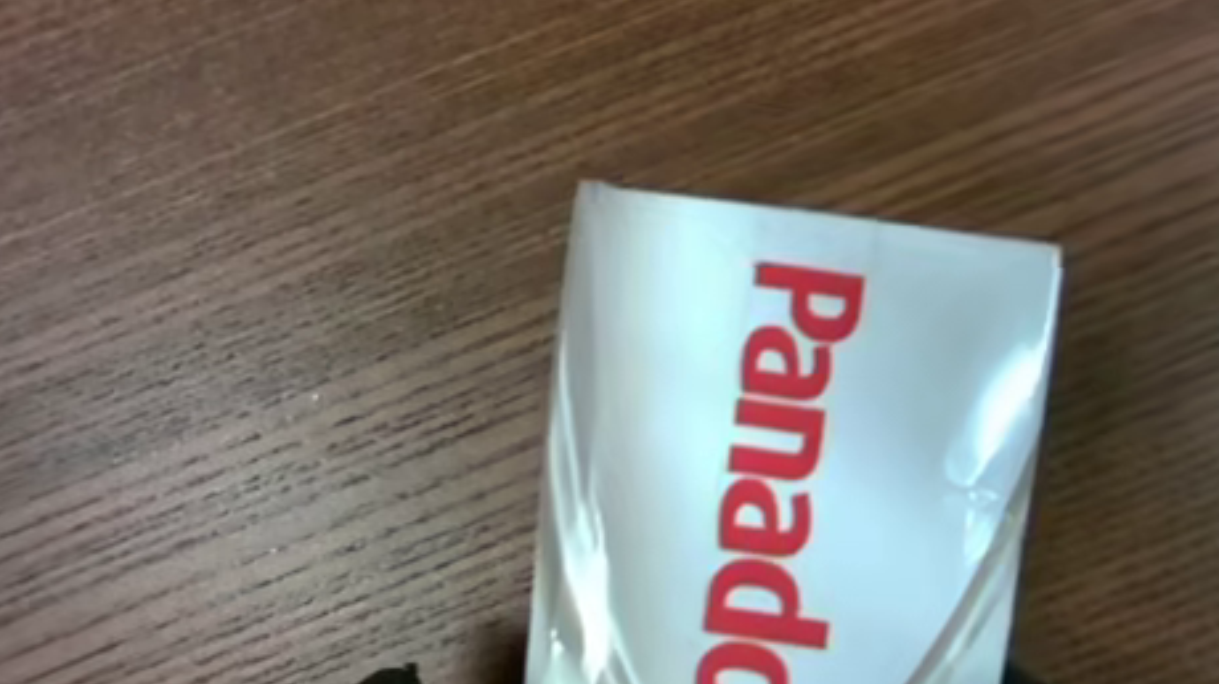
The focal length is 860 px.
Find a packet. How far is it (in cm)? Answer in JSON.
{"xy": [804, 351], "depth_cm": 8.0}
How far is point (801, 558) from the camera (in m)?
0.080
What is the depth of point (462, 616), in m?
0.111
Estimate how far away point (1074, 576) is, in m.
0.110
